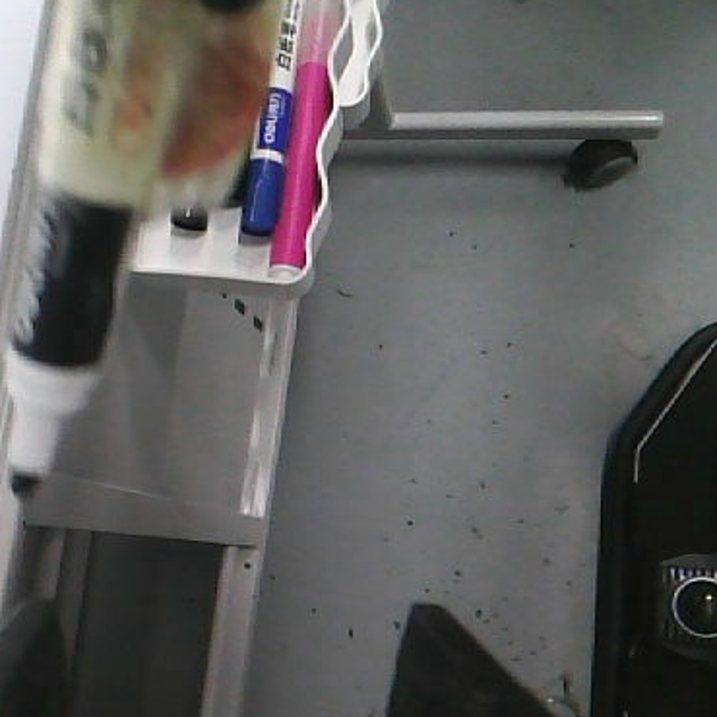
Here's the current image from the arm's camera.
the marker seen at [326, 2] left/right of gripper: right
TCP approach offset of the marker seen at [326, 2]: 0.36 metres
